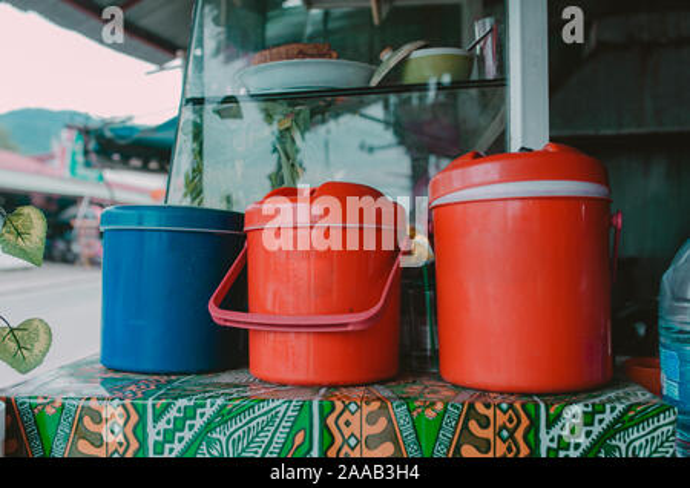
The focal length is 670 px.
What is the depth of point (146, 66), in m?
1.367
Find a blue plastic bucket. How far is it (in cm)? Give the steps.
Pixel: (167, 289)
Edges: (167, 206), (169, 372)
Apparent span = √((169 − 167)² + (372 − 206)²) = 166 px
Actual span ≈ 23.7 cm
Distance = focal length × actual span / apparent span = 670 × 23.7 / 166 = 95.7 cm
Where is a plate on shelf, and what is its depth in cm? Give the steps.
Pixel: (304, 75)
Edges: (238, 79), (373, 72)
Apparent span = √((373 − 238)² + (79 − 72)²) = 135 px
Actual span ≈ 23.7 cm
Distance = focal length × actual span / apparent span = 670 × 23.7 / 135 = 117.6 cm
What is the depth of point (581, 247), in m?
0.830
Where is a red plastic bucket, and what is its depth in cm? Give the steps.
Pixel: (525, 270)
Edges: (519, 154), (528, 390)
Apparent span = √((528 − 519)² + (390 − 154)²) = 236 px
Actual span ≈ 29.3 cm
Distance = focal length × actual span / apparent span = 670 × 29.3 / 236 = 83.2 cm
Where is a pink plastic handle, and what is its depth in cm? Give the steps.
Pixel: (295, 319)
Edges: (209, 307), (382, 312)
Apparent span = √((382 − 209)² + (312 − 307)²) = 173 px
Actual span ≈ 21.8 cm
Distance = focal length × actual span / apparent span = 670 × 21.8 / 173 = 84.4 cm
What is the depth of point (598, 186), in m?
0.842
